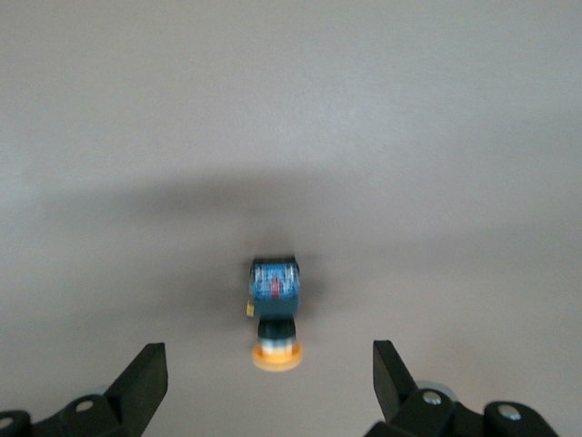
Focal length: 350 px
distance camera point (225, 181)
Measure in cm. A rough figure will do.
27
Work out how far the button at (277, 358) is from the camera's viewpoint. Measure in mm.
259
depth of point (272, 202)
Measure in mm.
269
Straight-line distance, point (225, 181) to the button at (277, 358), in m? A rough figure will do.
0.14
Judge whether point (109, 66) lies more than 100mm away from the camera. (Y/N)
Y.
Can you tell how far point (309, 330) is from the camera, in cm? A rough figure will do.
29
